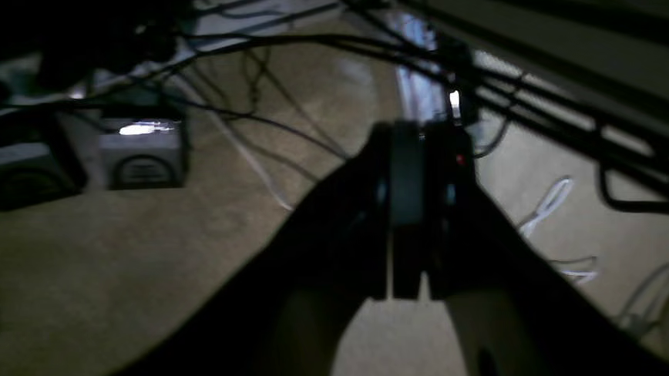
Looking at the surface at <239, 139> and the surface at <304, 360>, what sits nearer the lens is the surface at <304, 360>.
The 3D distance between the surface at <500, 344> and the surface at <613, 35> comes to 156 mm.
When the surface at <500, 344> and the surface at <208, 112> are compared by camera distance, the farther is the surface at <208, 112>.
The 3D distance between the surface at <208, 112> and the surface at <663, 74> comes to 535 mm.
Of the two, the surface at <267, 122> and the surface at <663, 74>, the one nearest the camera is the surface at <663, 74>.
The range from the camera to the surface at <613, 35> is 158 mm.
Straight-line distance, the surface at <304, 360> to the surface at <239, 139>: 564 mm.
